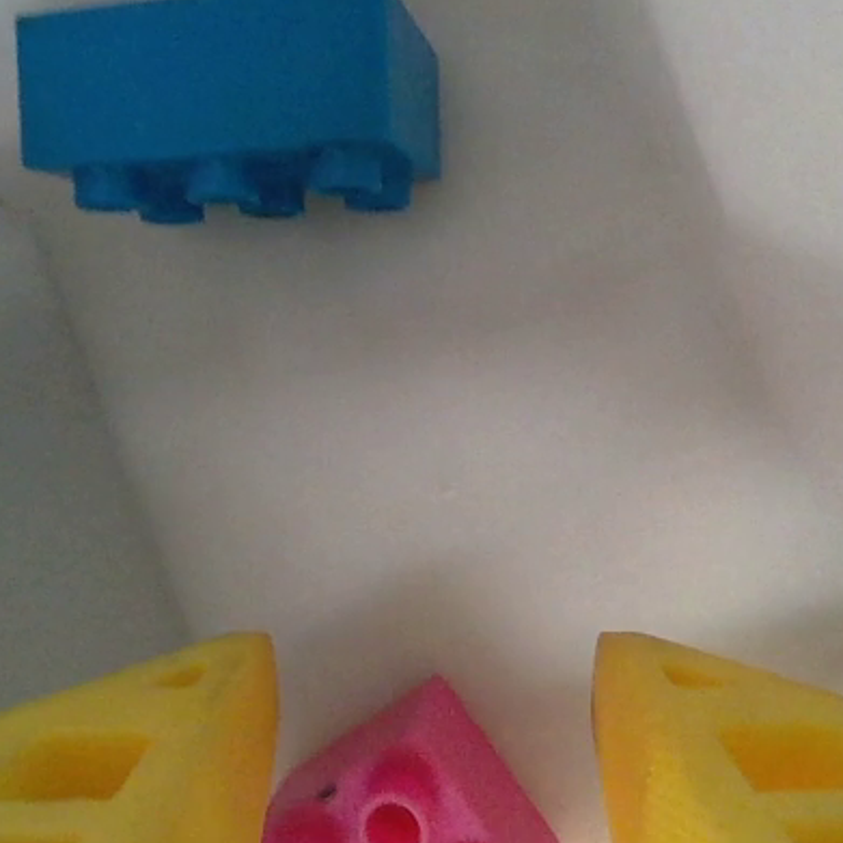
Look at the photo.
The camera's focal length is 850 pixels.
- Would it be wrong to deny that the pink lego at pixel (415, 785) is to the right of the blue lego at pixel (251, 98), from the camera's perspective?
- Yes.
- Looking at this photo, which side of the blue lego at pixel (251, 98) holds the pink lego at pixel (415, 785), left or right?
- Right.
